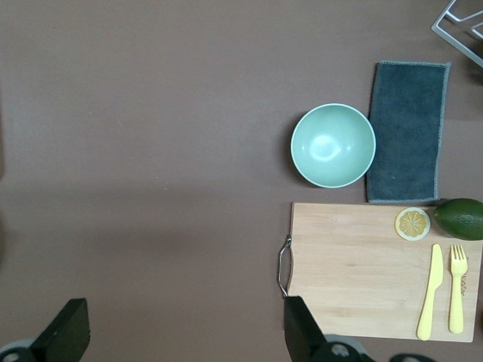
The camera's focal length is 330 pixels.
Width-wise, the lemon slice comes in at 2.3 in.
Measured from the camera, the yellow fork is 22.4 in away.
